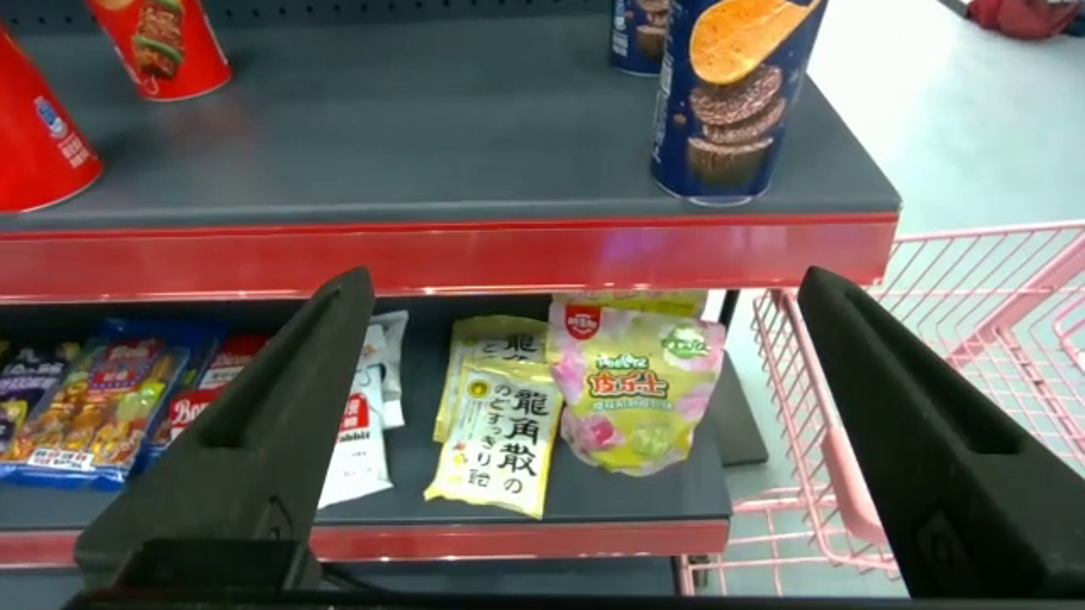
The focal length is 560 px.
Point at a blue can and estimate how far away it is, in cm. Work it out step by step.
Location: (729, 94)
Opposite edges: (660, 88), (790, 106)
Apparent span = √((790 − 660)² + (106 − 88)²) = 131 px
True span ≈ 6.0 cm
Depth = focal length × true span ÷ apparent span = 560 × 6.0 ÷ 131 = 25.6 cm
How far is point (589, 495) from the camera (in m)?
0.615
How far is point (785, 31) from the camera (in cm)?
22.6
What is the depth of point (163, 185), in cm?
32.3
